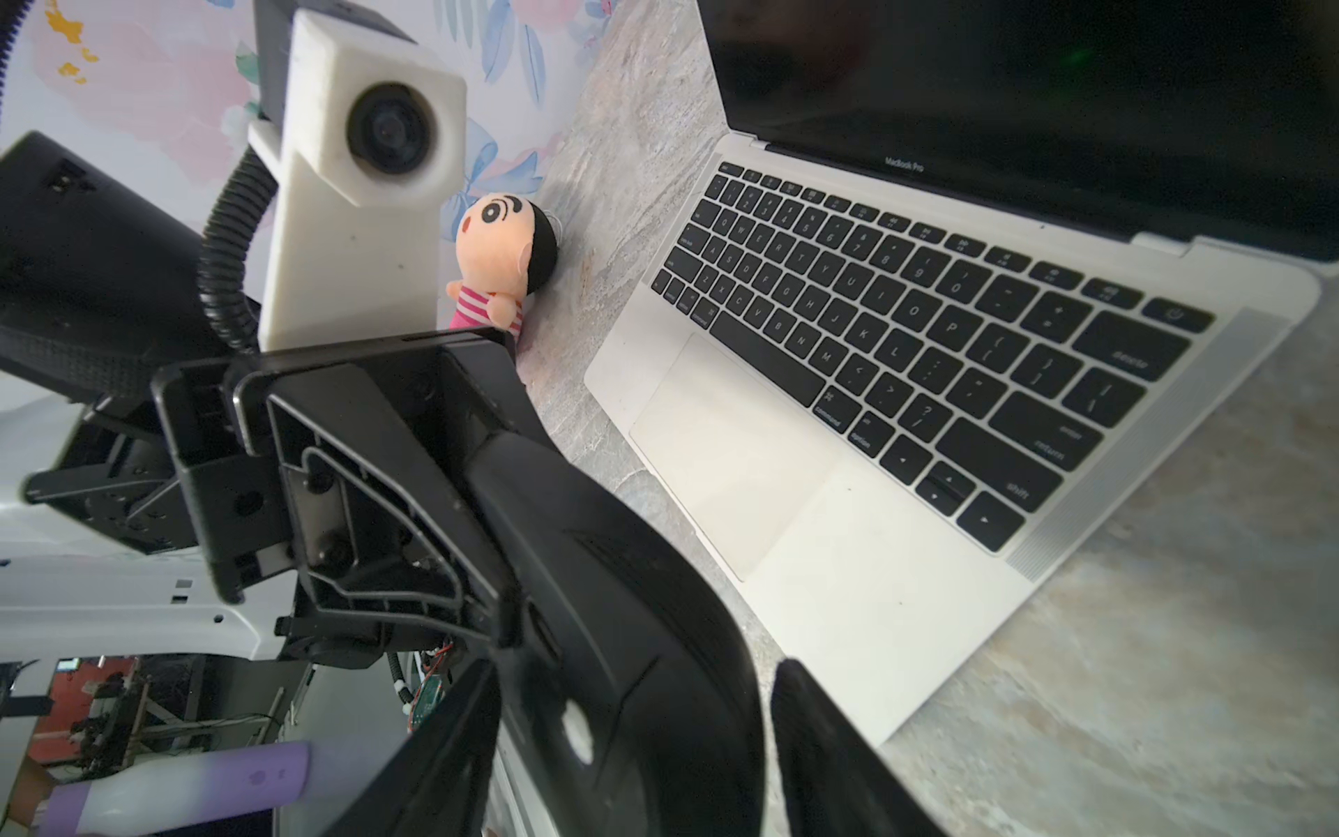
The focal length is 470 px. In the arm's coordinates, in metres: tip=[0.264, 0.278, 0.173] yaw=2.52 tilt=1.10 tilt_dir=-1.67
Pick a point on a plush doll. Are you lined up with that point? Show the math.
Plush doll: at (504, 236)
Going straight down, the gripper lands at: (643, 686)
Gap right in the picture: about -0.271 m
Gap up in the picture: about 0.349 m
Picture right, in the arm's axes = (cos(yaw), sin(yaw)) = (cos(2.52), sin(2.52)) = (-0.813, 0.582)
Picture up, in the arm's axes = (-sin(yaw), cos(yaw)) = (-0.582, -0.813)
Move = gap right * picture right + gap up * picture up = -0.271 * (-0.813, 0.582) + 0.349 * (-0.582, -0.813) = (0.017, -0.441) m
New position = tip + move = (0.264, 0.278) + (0.017, -0.441) = (0.281, -0.163) m
Distance to move = sqrt(0.017^2 + (-0.441)^2) = 0.441 m
Lined up (within 0.02 m)? 0.441 >= 0.02, so no
